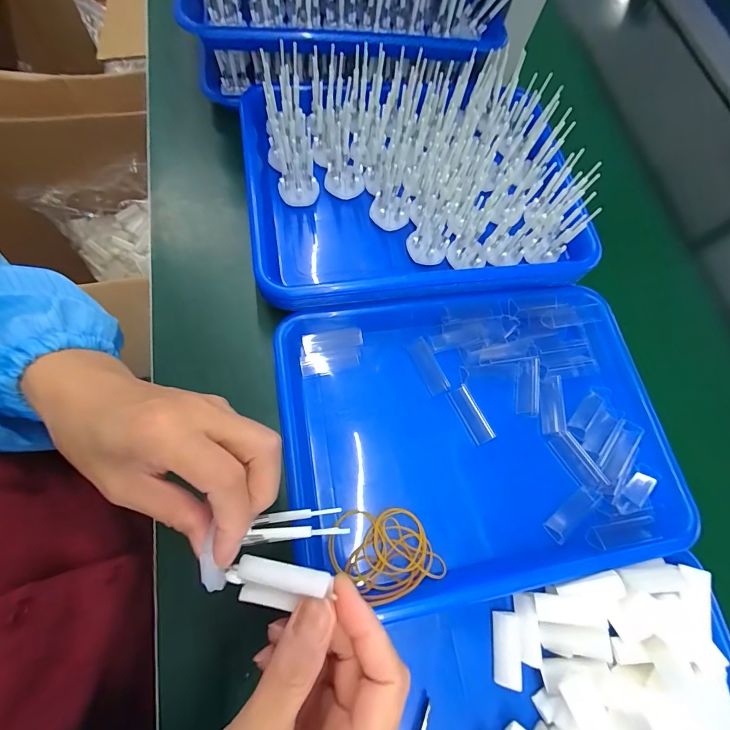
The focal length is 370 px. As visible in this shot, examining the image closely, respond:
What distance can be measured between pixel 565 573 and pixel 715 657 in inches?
4.08

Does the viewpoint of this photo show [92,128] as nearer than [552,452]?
No

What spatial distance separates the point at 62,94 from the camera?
0.689 m

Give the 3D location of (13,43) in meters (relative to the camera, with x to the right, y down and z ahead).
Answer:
(-0.849, -0.776, 0.898)

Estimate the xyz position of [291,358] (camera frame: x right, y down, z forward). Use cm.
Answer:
(-6.6, -0.5, 32.9)

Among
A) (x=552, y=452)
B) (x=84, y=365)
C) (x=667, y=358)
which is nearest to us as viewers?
(x=84, y=365)

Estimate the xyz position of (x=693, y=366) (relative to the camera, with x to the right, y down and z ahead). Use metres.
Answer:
(0.934, 0.006, 1.041)

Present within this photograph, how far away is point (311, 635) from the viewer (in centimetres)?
16.3

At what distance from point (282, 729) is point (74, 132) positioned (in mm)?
884

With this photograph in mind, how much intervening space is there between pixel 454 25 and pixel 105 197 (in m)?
0.741

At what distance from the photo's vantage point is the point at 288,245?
355 millimetres

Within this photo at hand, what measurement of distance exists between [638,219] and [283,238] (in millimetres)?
1366

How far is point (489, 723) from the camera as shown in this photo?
0.867 feet

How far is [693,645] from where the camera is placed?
0.256m

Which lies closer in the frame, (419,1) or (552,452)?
(552,452)

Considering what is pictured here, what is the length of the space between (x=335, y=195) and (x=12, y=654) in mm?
392

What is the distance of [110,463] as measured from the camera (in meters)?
0.190

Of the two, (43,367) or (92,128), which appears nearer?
(43,367)

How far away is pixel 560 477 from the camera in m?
0.326

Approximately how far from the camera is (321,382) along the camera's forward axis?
335 millimetres

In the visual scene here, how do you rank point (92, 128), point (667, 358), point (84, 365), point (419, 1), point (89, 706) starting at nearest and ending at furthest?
point (84, 365) < point (89, 706) < point (419, 1) < point (92, 128) < point (667, 358)

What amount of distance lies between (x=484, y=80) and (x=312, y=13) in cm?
18.3

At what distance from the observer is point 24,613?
0.189 metres
